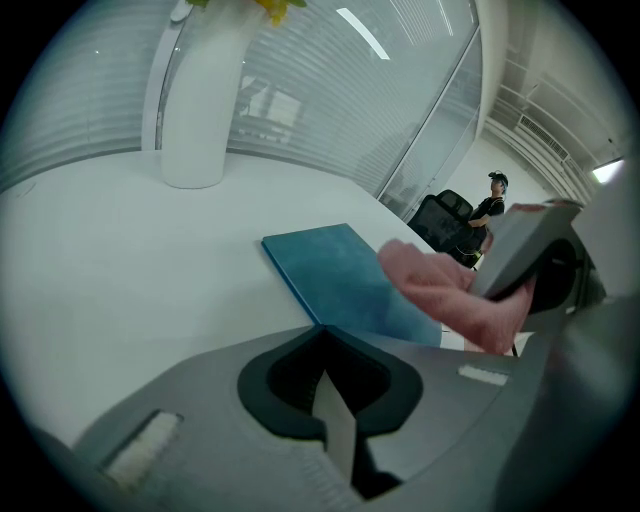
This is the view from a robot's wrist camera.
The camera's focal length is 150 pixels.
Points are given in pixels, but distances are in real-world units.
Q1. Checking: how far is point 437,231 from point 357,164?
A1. 71.8cm.

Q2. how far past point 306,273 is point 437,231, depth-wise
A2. 71.7cm.

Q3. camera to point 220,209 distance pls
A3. 16.7cm.

